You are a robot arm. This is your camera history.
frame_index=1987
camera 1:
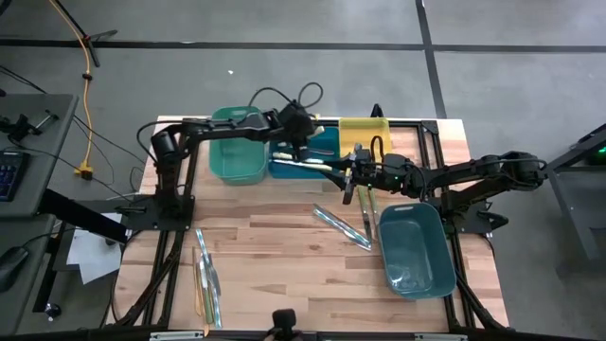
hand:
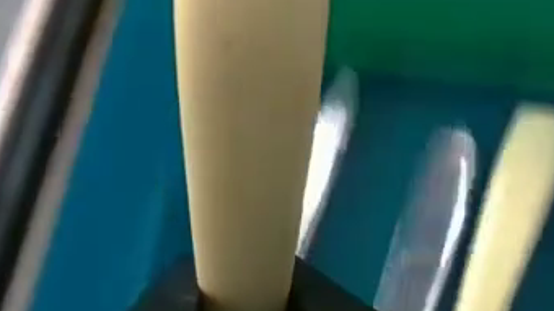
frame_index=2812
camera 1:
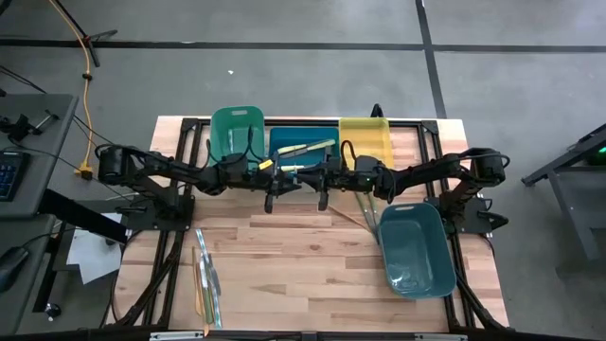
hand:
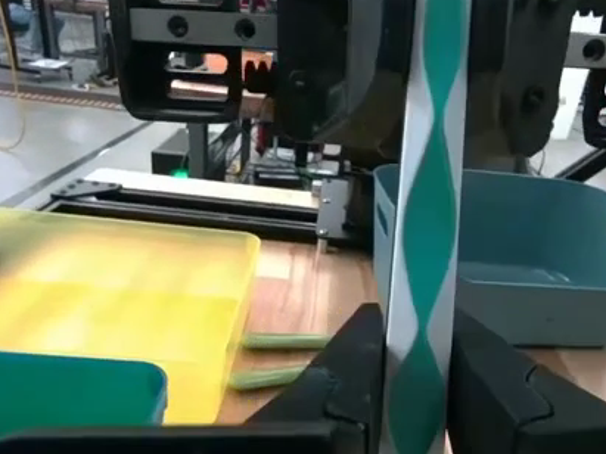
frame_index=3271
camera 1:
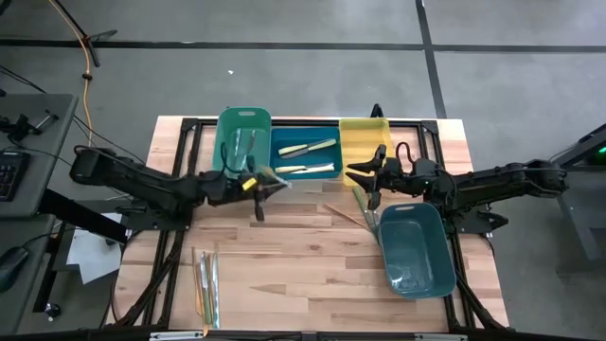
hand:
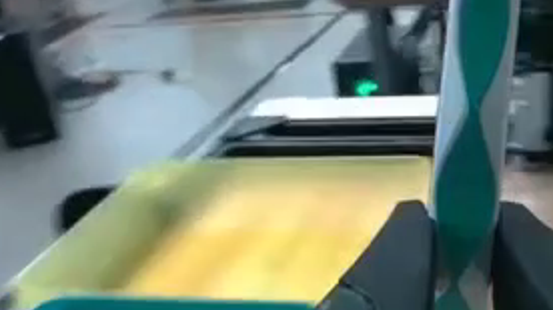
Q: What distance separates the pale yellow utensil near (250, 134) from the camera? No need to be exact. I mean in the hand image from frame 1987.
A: 3 inches.
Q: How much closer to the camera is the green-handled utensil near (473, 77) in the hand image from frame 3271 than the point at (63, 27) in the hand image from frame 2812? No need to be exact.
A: 204 inches.
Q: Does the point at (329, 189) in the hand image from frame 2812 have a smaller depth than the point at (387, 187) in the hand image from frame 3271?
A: No.
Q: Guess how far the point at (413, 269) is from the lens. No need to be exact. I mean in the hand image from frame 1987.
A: 7 inches.
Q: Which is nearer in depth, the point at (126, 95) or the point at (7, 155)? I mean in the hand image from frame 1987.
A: The point at (126, 95).
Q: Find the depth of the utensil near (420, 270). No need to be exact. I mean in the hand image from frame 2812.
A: 3 inches.
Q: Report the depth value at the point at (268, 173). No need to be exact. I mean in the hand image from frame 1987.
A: 3 inches.
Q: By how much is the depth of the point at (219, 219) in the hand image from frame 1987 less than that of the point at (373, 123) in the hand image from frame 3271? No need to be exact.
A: 26 inches.
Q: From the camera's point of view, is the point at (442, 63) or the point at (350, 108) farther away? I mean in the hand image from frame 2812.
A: The point at (350, 108).
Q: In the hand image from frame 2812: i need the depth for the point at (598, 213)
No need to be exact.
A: 20 inches.
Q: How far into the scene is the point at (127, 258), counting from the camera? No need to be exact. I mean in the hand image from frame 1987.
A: 7 inches.
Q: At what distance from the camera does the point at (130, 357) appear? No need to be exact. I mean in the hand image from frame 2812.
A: 15 inches.
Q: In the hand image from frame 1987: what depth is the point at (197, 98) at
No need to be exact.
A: 3 inches.
